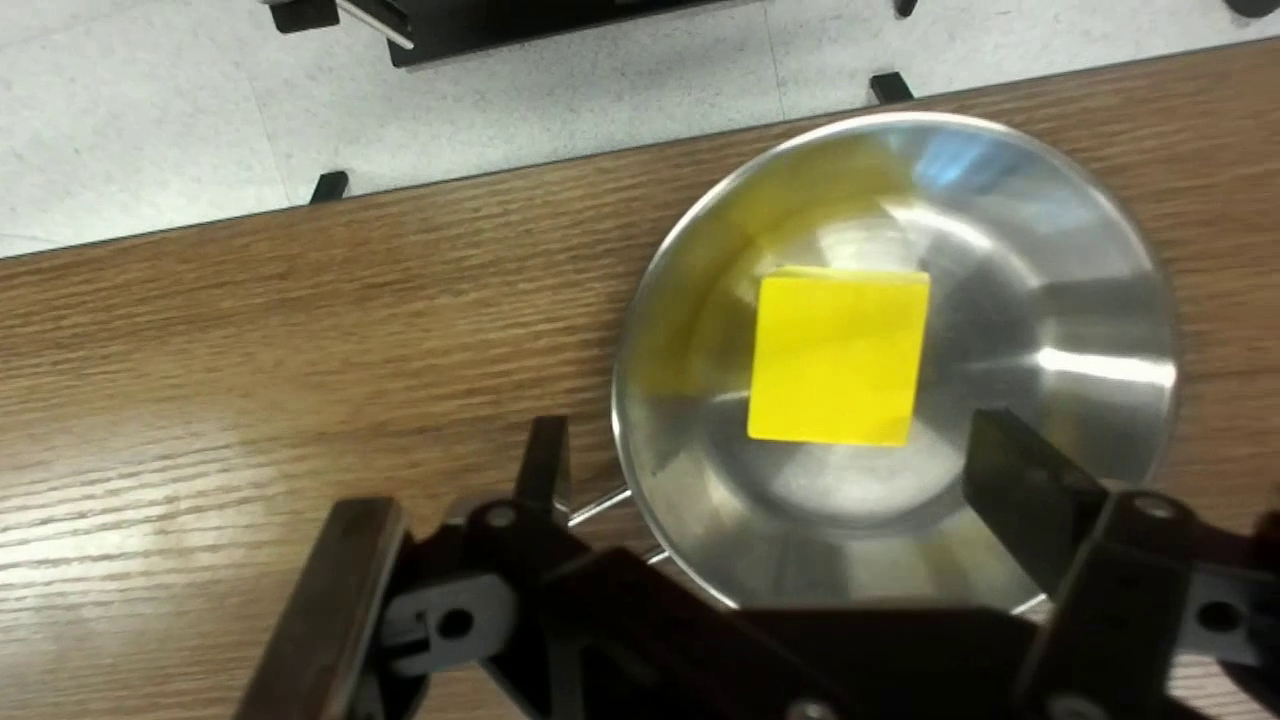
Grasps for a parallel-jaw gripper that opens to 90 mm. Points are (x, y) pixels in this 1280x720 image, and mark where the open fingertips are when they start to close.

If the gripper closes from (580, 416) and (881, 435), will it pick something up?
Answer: No

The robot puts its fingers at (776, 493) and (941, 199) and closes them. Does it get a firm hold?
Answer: Yes

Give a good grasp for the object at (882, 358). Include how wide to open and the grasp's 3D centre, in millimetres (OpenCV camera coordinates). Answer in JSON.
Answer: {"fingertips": [[706, 342], [938, 349]], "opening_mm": 61, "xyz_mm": [49, -4, 196]}

